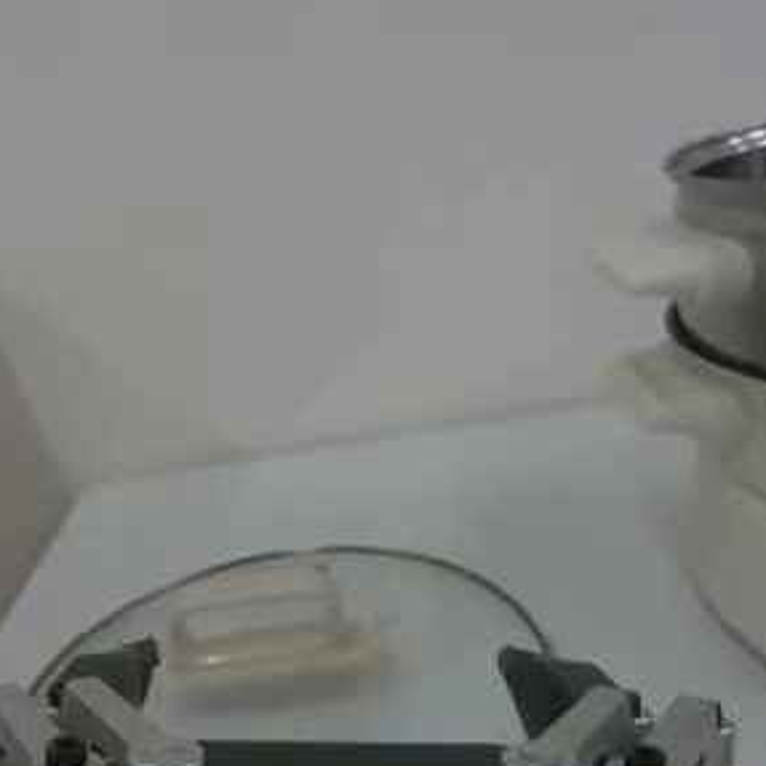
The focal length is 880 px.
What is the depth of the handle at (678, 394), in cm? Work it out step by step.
Real span ≈ 3.0 cm
Endpoints: (652, 428), (693, 376)
Span in pixels = sqrt((693 - 652)^2 + (428 - 376)^2) = 66 px
Distance from the camera = focal length * real span / span in pixels = 880 * 3.0 / 66 = 40.0 cm
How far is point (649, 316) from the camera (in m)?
0.690
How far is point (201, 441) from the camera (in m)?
0.755
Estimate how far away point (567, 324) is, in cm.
69.6
